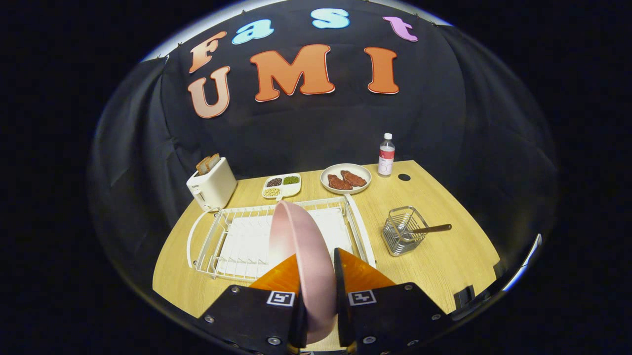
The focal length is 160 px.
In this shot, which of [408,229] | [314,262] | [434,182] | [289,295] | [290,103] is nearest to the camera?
[289,295]

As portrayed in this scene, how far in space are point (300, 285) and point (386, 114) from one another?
2.586 ft

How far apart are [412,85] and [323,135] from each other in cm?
54.6

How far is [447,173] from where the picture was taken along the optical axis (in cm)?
83.4

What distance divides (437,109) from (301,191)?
2.753 feet

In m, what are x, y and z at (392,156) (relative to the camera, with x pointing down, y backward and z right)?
(-0.125, -0.576, 0.280)

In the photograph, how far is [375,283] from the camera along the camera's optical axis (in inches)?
3.00

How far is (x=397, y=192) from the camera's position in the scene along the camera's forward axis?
53.4 cm

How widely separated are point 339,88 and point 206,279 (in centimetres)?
89.9

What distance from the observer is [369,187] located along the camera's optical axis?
23.08 inches

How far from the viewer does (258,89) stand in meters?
0.552

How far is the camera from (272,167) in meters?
0.817

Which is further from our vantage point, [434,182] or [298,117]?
[298,117]

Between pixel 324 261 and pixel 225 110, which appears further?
pixel 225 110

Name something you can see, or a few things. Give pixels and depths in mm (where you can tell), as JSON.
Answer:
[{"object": "wooden table", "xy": [444, 261], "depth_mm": 257}, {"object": "pink plate", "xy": [301, 256], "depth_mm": 89}, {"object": "spoon", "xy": [429, 229], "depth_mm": 247}, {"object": "white toaster", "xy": [212, 184], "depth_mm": 472}, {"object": "dish rack", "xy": [247, 236], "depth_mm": 408}, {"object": "clear bottle", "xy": [386, 155]}]

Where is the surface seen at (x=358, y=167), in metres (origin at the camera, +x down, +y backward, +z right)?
(-0.083, -0.683, 0.162)

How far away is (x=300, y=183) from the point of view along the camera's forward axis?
64.1 cm

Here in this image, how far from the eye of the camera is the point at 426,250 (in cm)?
30.5
